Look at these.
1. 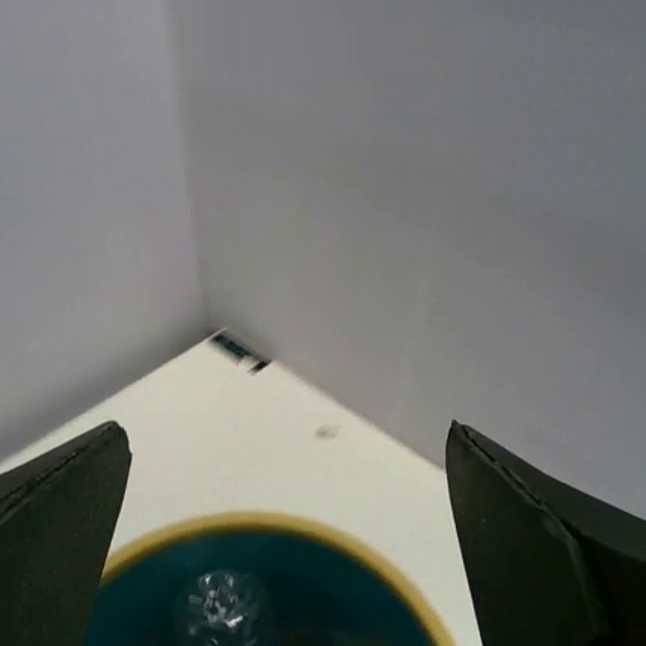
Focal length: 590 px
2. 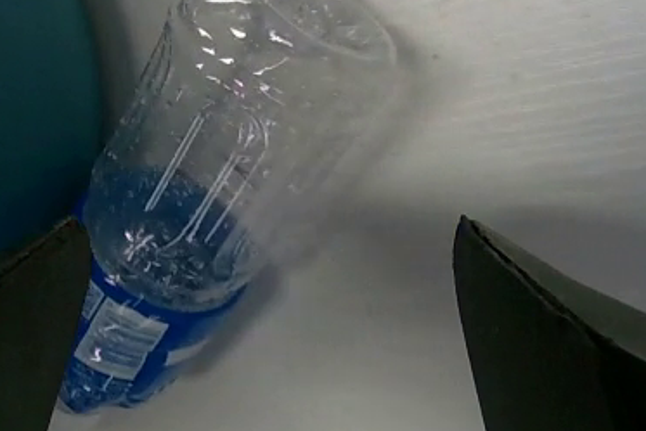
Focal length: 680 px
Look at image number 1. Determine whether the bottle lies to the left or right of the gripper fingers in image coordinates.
left
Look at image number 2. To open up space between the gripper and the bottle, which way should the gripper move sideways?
right
